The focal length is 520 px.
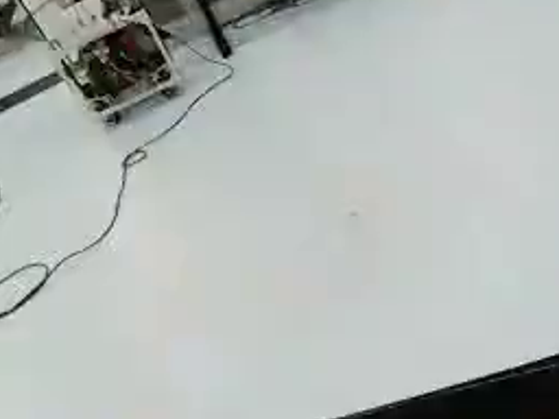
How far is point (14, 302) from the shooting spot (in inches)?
78.70

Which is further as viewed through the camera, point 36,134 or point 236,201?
point 36,134

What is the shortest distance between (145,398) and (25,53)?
423.8cm

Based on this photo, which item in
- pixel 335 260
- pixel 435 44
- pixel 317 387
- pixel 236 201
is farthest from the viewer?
pixel 435 44

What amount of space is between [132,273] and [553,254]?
133.6cm

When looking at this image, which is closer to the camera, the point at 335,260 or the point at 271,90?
the point at 335,260

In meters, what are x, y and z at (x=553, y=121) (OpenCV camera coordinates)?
(0.886, -0.289, 1.666)

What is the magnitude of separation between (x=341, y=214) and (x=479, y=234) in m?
0.46

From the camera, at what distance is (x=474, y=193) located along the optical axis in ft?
5.00

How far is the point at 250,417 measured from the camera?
3.835 ft

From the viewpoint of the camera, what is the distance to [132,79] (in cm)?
298.8

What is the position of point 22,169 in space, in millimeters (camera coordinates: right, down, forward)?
(-1269, -168, 2972)

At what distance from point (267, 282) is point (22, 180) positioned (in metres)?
1.80

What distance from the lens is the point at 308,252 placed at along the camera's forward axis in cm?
159.2

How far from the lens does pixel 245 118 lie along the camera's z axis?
249.8 centimetres

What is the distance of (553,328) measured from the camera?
104.7 centimetres

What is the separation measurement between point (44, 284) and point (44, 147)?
1.29m

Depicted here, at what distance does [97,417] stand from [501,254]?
114.3cm

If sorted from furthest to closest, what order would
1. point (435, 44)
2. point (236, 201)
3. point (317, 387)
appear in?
point (435, 44) → point (236, 201) → point (317, 387)

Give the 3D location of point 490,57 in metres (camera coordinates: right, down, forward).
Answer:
(0.844, -0.598, 2.141)

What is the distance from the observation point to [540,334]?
1.05 m

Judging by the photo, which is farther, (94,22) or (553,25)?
(94,22)

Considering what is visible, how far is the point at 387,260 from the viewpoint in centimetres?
143.1
